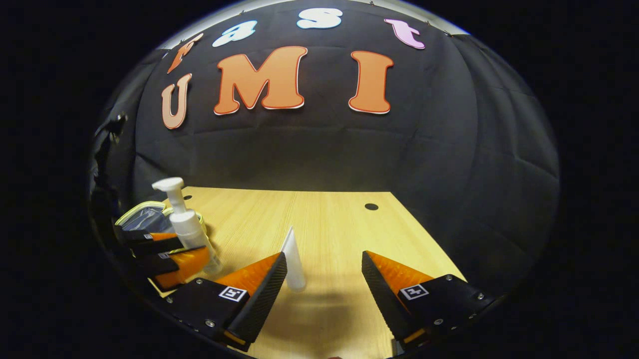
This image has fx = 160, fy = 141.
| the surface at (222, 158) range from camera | 593 mm. |
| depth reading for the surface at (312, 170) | 650 mm. |
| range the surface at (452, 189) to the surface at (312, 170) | 643 mm. |
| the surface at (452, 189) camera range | 539 mm. |
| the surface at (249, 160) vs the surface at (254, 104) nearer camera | The surface at (254, 104). |
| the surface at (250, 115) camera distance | 497 mm. |
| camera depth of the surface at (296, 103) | 485 mm. |
